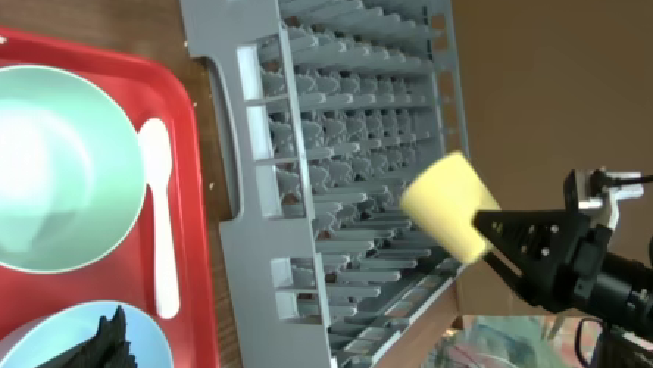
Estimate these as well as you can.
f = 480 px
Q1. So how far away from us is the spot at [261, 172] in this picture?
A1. 42.3 cm.

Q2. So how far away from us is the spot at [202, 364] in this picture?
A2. 41.4 cm.

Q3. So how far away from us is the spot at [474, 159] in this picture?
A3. 93.2 cm.

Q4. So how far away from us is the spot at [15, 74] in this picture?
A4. 27.9 cm.

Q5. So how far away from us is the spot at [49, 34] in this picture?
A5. 34.3 cm.

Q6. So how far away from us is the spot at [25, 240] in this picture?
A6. 31.1 cm.

